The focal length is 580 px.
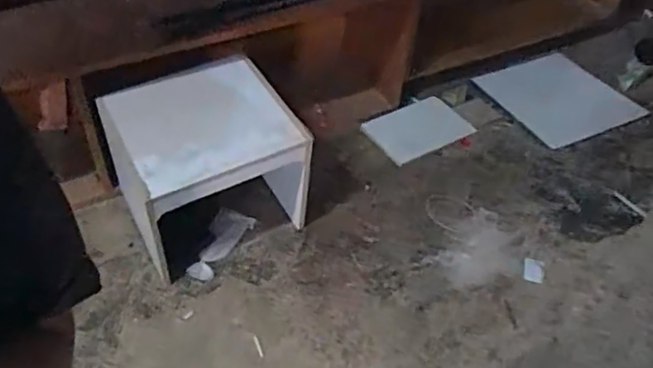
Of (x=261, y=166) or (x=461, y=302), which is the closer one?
(x=261, y=166)

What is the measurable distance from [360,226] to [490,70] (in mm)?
912

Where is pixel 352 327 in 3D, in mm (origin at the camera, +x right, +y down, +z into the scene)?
(62, 361, 1481)

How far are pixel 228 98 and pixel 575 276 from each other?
3.434 ft

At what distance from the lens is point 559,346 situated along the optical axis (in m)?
1.50

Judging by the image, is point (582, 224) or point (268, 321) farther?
point (582, 224)

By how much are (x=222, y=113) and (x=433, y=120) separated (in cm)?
82.8

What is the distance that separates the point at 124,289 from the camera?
147.0 cm

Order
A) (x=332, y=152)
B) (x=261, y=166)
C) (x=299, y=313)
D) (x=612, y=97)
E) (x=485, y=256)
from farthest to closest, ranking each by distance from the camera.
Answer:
(x=612, y=97), (x=332, y=152), (x=485, y=256), (x=299, y=313), (x=261, y=166)

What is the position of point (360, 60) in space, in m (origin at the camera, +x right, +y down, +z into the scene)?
(0.110, -0.409, 1.926)

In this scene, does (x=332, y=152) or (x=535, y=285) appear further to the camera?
(x=332, y=152)

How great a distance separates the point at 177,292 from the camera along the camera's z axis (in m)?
1.48

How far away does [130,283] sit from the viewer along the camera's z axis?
147.6 centimetres

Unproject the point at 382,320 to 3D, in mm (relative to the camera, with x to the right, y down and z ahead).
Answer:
(139, 345, 1501)

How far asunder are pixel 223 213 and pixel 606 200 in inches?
45.79

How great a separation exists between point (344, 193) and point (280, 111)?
40.3 cm

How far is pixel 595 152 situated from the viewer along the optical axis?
2.00 metres

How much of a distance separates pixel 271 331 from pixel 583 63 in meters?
1.61

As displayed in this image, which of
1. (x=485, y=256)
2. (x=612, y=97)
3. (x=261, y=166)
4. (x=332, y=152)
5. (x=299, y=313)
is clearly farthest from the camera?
(x=612, y=97)

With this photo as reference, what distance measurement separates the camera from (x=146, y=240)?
1.58 meters

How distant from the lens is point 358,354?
4.719 feet

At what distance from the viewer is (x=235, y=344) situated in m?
1.42

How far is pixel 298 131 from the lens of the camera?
1427 mm
